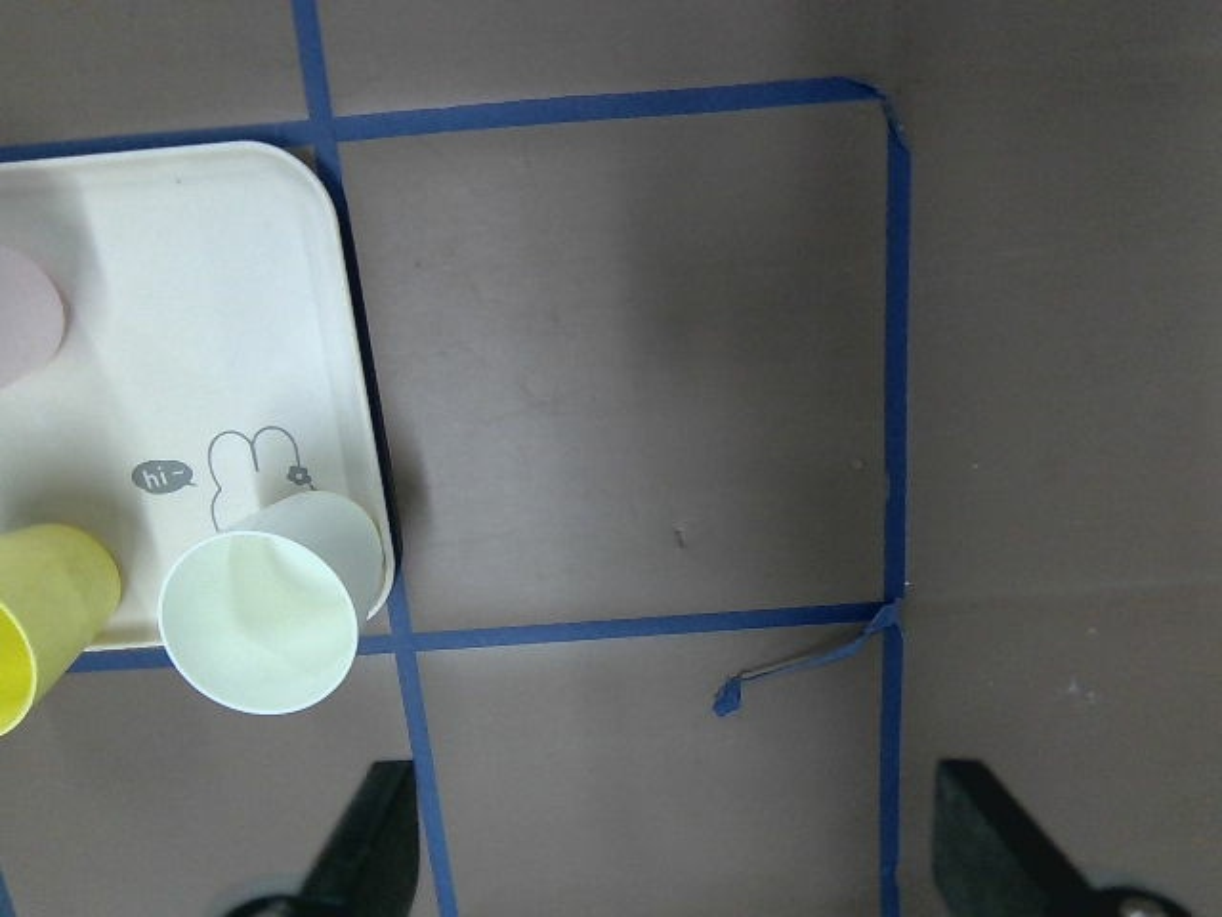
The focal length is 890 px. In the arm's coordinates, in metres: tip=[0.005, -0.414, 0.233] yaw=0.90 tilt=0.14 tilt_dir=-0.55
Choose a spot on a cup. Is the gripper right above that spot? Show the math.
Cup: pixel (264, 602)
Going straight down, the gripper lands at: (635, 449)
Gap right in the picture ≈ -0.173 m
Gap up in the picture ≈ -0.064 m
Picture right, in the arm's axes = (cos(yaw), sin(yaw)) = (cos(0.90), sin(0.90)) = (0.622, 0.783)
Picture up, in the arm's axes = (-sin(yaw), cos(yaw)) = (-0.783, 0.622)
Move = gap right * picture right + gap up * picture up = -0.173 * (0.622, 0.783) + (-0.064) * (-0.783, 0.622) = (-0.057, -0.175) m
Target = tip + move = (0.005, -0.414) + (-0.057, -0.175) = (-0.052, -0.589) m
Distance to move = sqrt((-0.057)^2 + (-0.175)^2) = 0.184 m
Lined up (within 0.02 m)? 0.184 >= 0.02, so no
